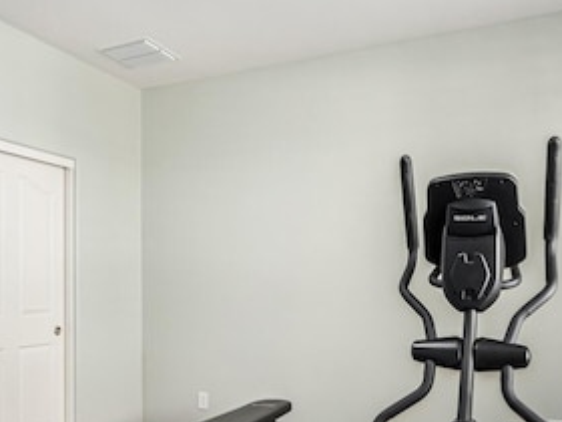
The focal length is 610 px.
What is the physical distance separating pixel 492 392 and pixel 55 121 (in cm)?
320

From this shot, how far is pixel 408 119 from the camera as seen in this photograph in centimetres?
400

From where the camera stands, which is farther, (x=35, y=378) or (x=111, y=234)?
(x=111, y=234)

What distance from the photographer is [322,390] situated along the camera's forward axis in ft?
13.0

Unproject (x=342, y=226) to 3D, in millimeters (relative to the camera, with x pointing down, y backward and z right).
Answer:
(117, -4062, 395)

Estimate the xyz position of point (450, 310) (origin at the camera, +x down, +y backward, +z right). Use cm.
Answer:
(61, -367, 101)

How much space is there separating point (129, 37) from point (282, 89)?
43.0 inches

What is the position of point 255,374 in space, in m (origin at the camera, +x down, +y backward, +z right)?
(1.16, -4.17, -0.18)

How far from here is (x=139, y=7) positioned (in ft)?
11.5

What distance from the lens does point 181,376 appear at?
4.39m

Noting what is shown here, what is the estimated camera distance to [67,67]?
4089 millimetres

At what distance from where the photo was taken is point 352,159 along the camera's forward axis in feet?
13.5

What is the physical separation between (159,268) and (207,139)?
103cm

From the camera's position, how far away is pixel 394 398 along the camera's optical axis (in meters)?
3.77

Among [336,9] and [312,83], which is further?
[312,83]

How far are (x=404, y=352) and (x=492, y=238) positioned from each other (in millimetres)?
1923

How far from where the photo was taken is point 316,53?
422cm

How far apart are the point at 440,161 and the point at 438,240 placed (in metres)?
1.70

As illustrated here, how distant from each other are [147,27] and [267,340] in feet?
7.05

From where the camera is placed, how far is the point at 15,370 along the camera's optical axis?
3.51 meters

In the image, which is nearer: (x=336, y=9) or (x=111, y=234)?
(x=336, y=9)
